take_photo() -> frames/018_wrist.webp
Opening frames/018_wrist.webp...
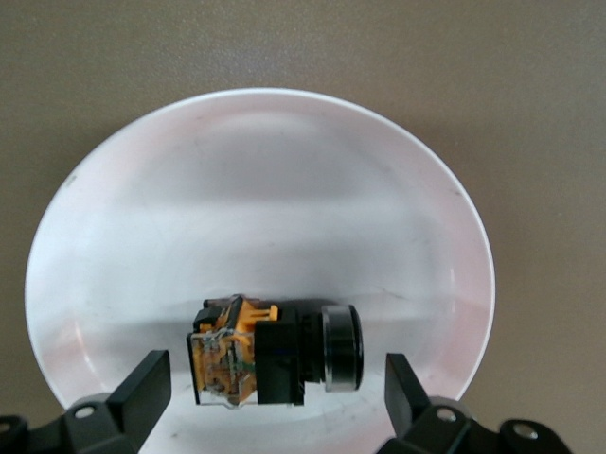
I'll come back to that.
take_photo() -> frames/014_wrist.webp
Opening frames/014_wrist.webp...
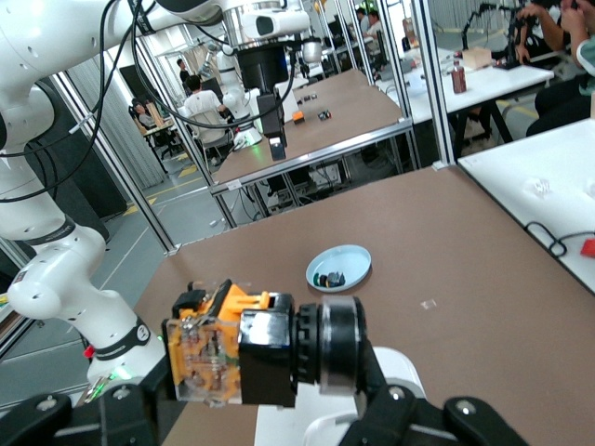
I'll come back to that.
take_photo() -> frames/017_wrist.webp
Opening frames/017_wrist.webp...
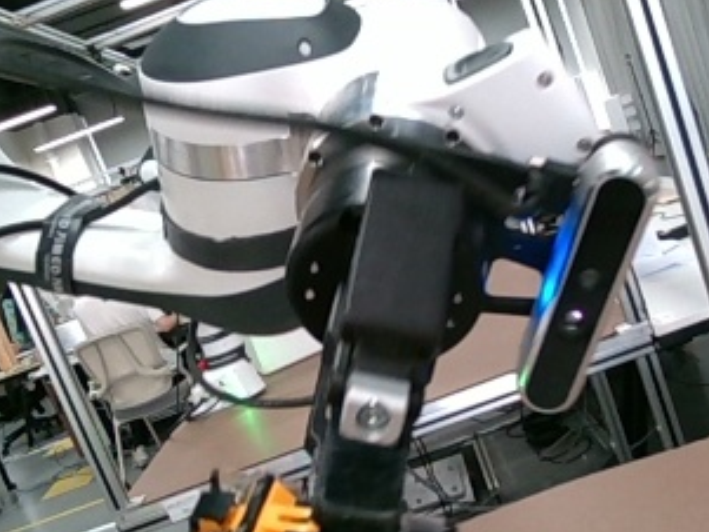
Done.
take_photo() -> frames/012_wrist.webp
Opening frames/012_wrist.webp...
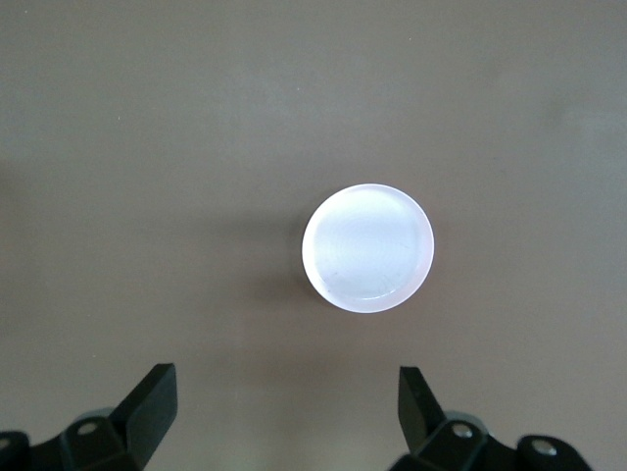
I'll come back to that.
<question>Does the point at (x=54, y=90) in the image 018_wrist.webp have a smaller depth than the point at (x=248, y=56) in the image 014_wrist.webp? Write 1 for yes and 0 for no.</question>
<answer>1</answer>
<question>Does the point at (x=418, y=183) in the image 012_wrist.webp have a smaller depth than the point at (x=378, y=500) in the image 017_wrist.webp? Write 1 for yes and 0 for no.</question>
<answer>0</answer>
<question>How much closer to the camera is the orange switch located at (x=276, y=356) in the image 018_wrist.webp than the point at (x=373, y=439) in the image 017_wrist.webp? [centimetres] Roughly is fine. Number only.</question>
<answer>23</answer>
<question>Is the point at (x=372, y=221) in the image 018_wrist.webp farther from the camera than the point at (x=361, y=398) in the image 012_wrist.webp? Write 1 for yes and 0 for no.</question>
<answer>0</answer>
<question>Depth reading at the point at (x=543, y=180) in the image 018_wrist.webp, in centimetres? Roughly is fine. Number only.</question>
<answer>15</answer>
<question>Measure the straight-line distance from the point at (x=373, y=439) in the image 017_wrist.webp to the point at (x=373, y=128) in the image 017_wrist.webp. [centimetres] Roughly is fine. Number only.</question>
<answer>13</answer>
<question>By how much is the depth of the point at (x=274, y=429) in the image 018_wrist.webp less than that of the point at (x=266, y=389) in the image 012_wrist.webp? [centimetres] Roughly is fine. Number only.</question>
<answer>40</answer>
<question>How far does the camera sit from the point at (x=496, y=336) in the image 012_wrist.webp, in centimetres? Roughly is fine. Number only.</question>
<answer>57</answer>
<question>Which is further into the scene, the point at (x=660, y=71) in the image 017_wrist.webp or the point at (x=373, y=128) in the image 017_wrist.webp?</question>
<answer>point at (x=660, y=71) in the image 017_wrist.webp</answer>
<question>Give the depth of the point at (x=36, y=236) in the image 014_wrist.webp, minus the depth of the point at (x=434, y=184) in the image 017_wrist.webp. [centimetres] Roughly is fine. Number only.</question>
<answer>34</answer>
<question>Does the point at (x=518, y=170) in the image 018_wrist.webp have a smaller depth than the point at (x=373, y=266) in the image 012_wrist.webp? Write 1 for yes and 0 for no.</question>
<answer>1</answer>
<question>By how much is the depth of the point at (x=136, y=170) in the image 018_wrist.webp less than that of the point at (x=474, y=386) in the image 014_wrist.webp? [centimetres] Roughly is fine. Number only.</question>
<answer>47</answer>
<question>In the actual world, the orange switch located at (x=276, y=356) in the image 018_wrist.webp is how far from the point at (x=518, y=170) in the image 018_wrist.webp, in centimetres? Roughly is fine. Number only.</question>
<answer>12</answer>
